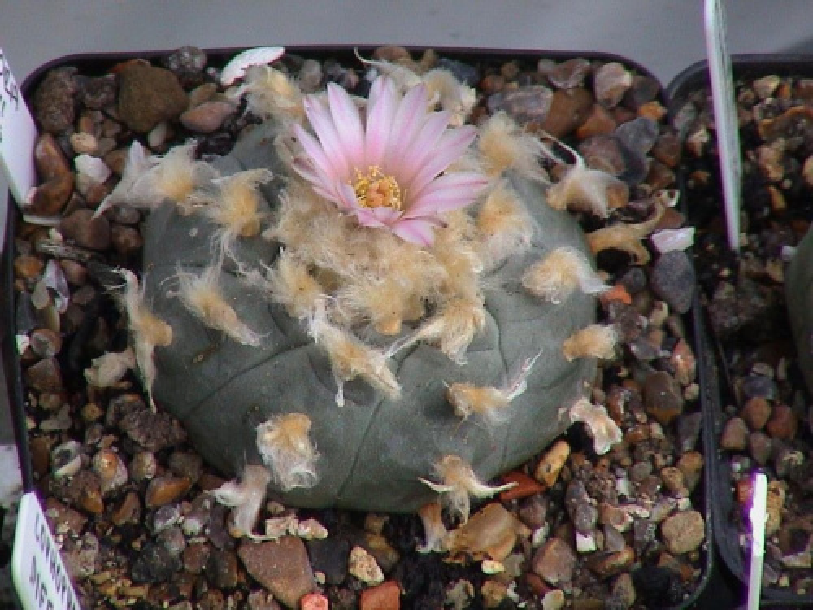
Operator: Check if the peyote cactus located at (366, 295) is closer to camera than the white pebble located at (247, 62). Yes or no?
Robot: Yes
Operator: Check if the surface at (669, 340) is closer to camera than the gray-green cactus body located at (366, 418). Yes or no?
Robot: No
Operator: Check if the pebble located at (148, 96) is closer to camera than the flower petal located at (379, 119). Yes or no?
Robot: No
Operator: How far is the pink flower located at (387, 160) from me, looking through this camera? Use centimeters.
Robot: 23
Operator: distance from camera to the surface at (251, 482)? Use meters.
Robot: 0.24
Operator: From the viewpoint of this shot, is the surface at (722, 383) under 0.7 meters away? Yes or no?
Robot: Yes
